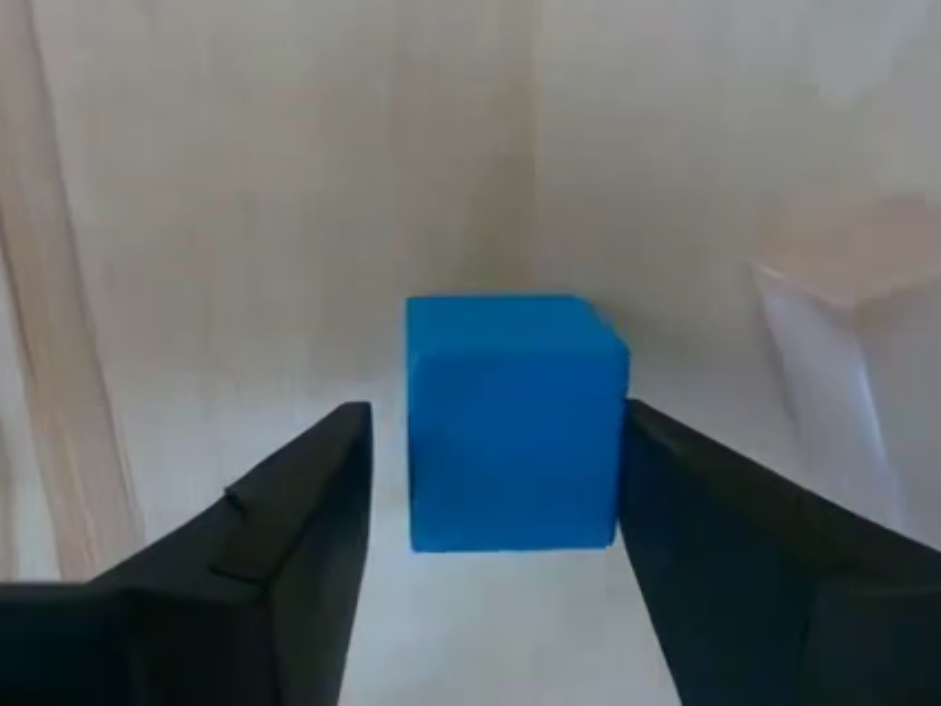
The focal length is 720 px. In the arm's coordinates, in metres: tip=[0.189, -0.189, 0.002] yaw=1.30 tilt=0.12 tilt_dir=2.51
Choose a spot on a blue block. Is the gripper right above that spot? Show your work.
Blue block: at (520, 360)
Spot straight below the gripper: (500, 438)
Gap right in the picture ≈ 0.001 m
Gap up in the picture ≈ 0.017 m
Picture right, in the arm's axes = (cos(yaw), sin(yaw)) = (cos(1.30), sin(1.30)) = (0.267, 0.964)
Picture up, in the arm's axes = (-sin(yaw), cos(yaw)) = (-0.964, 0.267)
Move = gap right · picture right + gap up · picture up = 0.001 · (0.267, 0.964) + 0.017 · (-0.964, 0.267) = (-0.016, 0.006) m
Goal = tip + move = (0.189, -0.189) + (-0.016, 0.006) = (0.173, -0.183) m
Distance to move = √((-0.016)² + 0.006²) = 0.017 m
Lined up (within 0.02 m)? 0.017 < 0.02, so yes
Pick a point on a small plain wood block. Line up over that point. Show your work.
Small plain wood block: at (908, 287)
Spot straight below the gripper: (500, 438)
Gap right in the picture ≈ 0.076 m
Gap up in the picture ≈ 0.018 m
Picture right, in the arm's axes = (cos(yaw), sin(yaw)) = (cos(1.30), sin(1.30)) = (0.267, 0.964)
Picture up, in the arm's axes = (-sin(yaw), cos(yaw)) = (-0.964, 0.267)
Move = gap right · picture right + gap up · picture up = 0.076 · (0.267, 0.964) + 0.018 · (-0.964, 0.267) = (0.003, 0.078) m
Goal = tip + move = (0.189, -0.189) + (0.003, 0.078) = (0.192, -0.111) m
Distance to move = √(0.003² + 0.078²) = 0.078 m
Lined up before the move (within 0.02 m)? 0.078 ≥ 0.02, so no
